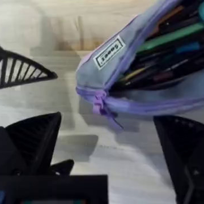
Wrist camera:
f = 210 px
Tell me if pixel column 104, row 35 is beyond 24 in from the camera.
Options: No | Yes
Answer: No
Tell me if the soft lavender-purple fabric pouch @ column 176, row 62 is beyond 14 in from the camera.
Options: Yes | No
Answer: No
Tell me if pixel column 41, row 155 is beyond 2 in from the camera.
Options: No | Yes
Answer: Yes
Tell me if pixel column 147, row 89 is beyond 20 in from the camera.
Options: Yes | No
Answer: No
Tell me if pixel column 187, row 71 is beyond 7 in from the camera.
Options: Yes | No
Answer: Yes
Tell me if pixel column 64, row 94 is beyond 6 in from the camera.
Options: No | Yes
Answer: Yes
